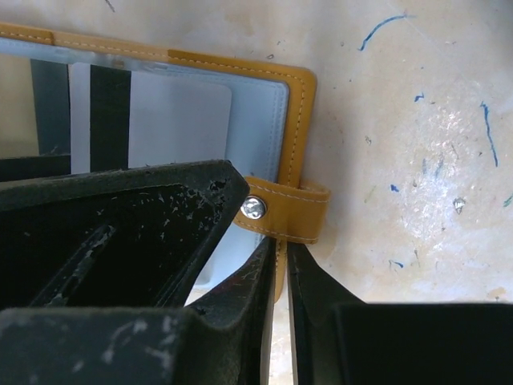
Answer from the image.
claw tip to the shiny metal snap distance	0.027 meters
